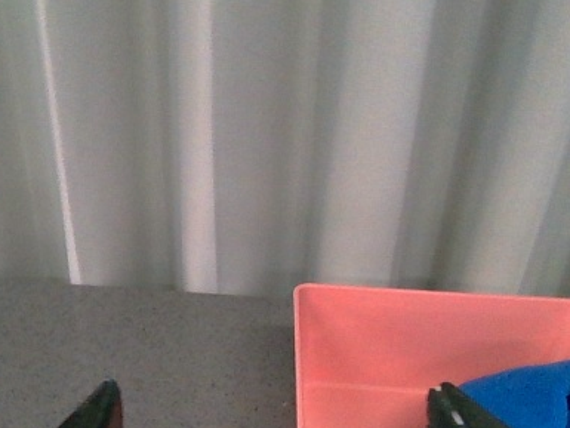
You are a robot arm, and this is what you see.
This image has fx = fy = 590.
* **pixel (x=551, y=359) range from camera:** 20.7 inches.
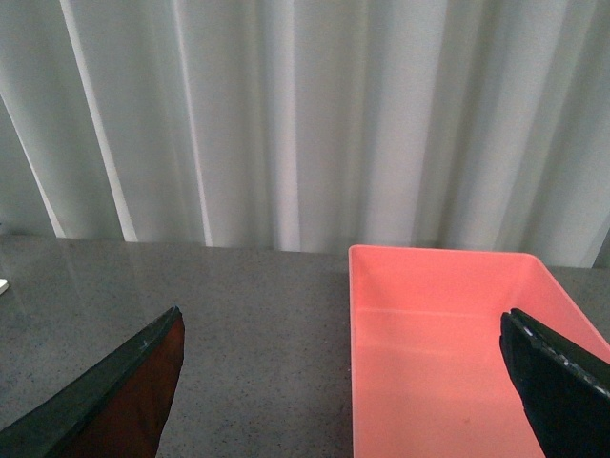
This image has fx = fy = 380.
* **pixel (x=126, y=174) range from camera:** 25.7 inches.
